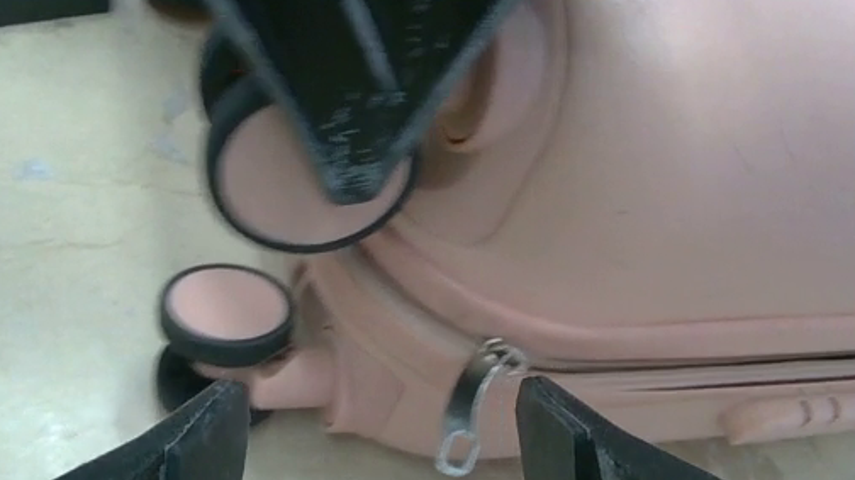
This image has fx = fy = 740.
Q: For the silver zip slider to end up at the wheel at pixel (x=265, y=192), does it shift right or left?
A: left
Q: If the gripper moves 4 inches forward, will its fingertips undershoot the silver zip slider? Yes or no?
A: no
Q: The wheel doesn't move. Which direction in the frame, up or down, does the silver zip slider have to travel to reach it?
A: up
